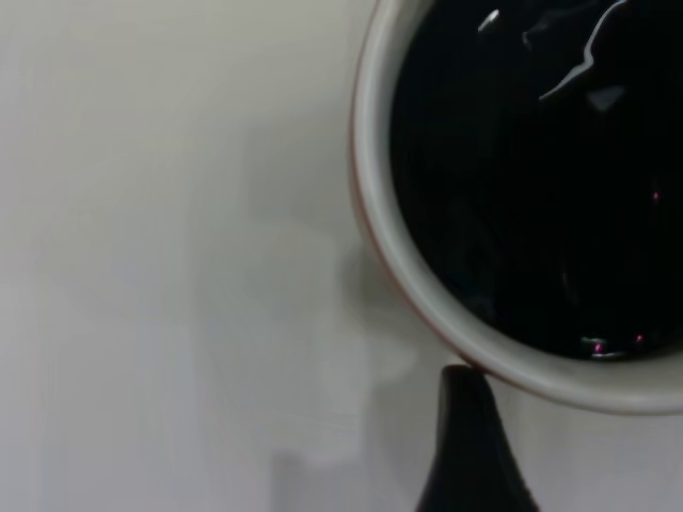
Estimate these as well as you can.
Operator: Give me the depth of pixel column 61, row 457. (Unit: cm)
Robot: 21.0 centimeters from the camera.
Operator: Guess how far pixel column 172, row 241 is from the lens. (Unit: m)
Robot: Around 0.203 meters.
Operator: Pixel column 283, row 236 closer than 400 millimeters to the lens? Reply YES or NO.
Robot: YES
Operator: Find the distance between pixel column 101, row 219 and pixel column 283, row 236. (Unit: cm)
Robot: About 5.9 centimeters.
